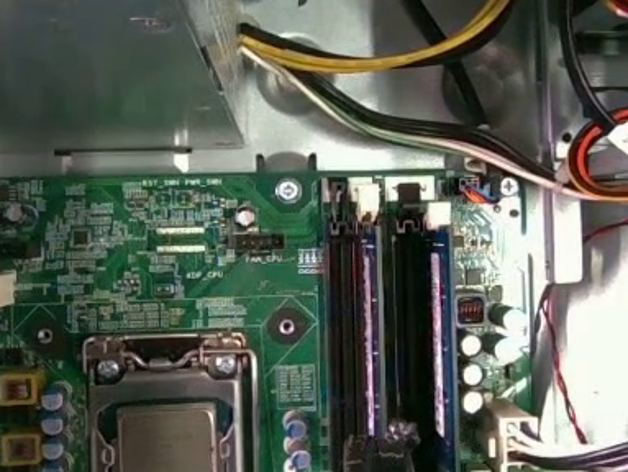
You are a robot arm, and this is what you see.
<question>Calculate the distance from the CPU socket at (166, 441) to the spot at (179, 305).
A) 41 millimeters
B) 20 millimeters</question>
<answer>A)</answer>
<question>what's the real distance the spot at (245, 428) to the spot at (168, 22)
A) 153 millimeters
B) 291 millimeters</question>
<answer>A)</answer>
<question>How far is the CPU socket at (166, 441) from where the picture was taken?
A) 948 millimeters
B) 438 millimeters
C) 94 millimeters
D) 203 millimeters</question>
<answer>D)</answer>
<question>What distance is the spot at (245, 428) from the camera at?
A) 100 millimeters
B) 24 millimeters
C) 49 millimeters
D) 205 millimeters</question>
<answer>D)</answer>
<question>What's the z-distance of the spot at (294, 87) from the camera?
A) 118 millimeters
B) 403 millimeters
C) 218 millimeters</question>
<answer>C)</answer>
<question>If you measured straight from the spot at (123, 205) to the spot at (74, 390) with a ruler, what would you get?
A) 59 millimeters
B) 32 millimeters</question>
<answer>A)</answer>
